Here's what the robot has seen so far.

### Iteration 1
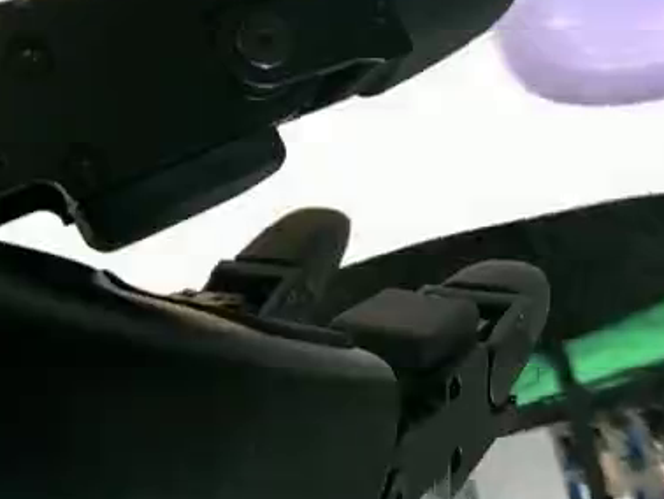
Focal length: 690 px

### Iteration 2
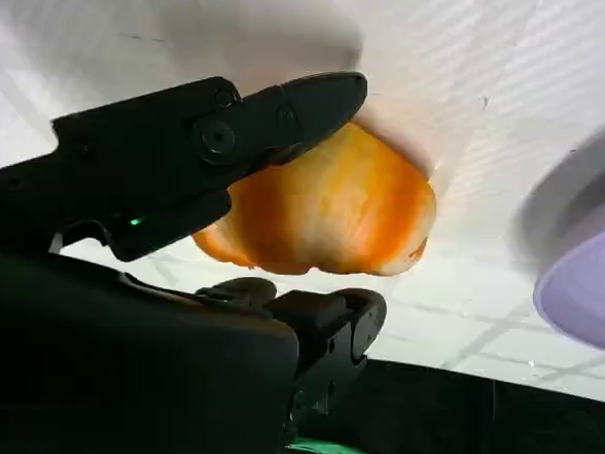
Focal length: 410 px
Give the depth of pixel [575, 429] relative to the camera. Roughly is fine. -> 571 mm
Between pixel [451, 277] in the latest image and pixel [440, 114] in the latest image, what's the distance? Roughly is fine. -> 120 mm
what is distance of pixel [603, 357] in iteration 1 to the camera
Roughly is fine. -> 889 mm
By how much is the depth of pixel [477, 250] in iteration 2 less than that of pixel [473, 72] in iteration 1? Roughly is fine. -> 120 mm
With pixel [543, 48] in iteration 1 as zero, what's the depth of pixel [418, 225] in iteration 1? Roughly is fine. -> 206 mm
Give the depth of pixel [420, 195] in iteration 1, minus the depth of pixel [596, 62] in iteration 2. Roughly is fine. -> 338 mm
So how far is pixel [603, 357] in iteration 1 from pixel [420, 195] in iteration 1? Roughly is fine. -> 570 mm
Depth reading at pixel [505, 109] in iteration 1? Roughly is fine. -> 352 mm
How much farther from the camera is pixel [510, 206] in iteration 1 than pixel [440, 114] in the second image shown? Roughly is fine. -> 363 mm
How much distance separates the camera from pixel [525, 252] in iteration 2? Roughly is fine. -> 185 mm
